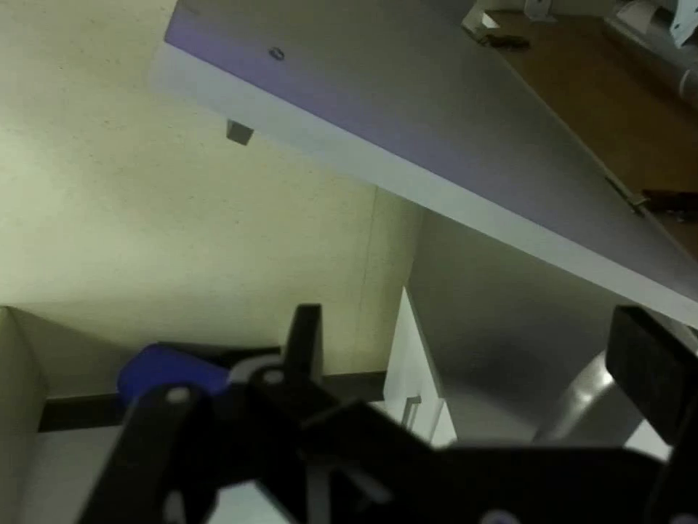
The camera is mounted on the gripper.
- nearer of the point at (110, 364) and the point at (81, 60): The point at (81, 60).
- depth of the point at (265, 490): 0.11 meters.
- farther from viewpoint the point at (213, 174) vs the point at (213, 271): The point at (213, 271).
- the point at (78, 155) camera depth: 1.27 meters.
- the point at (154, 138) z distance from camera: 1.26 meters.
